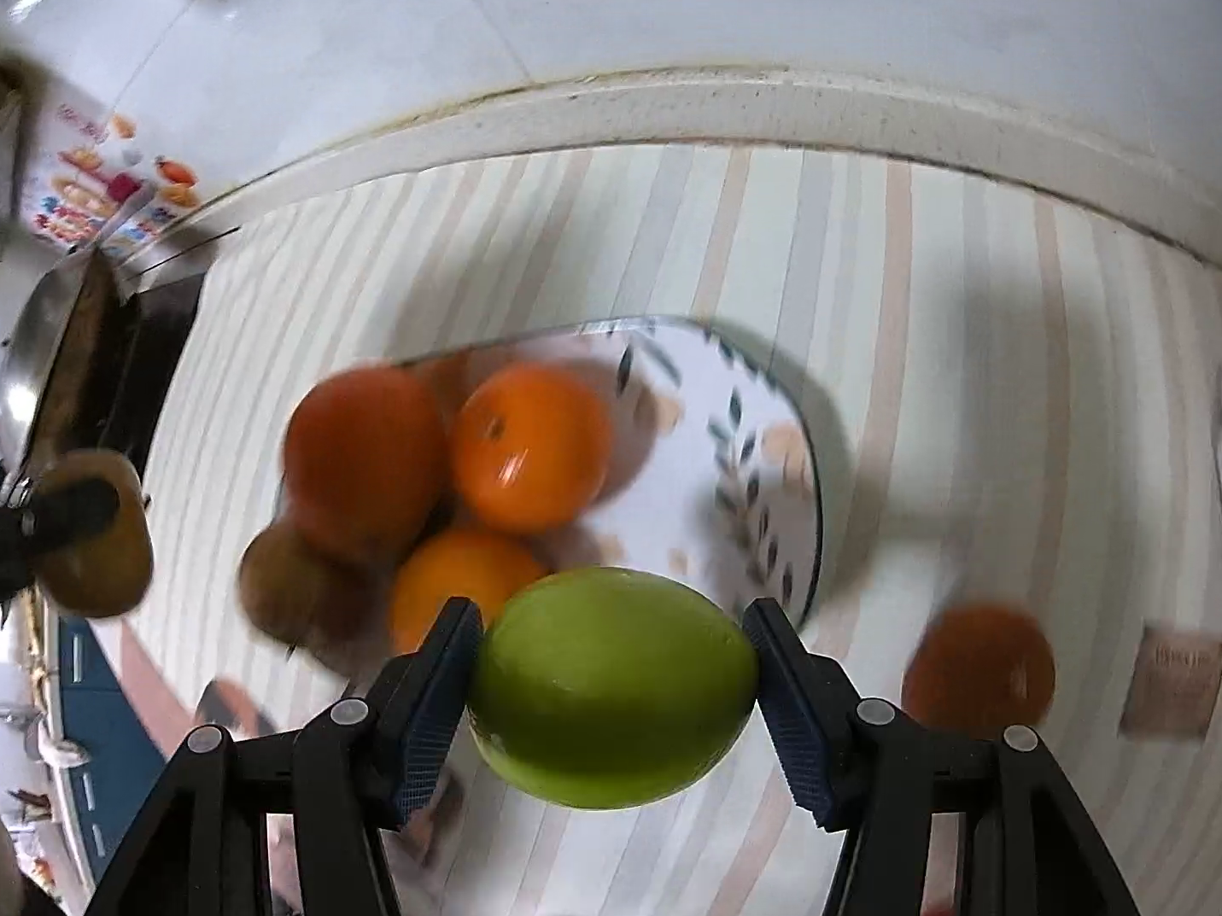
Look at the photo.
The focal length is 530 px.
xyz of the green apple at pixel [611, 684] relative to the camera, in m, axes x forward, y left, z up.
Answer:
(0.086, 0.000, -0.036)
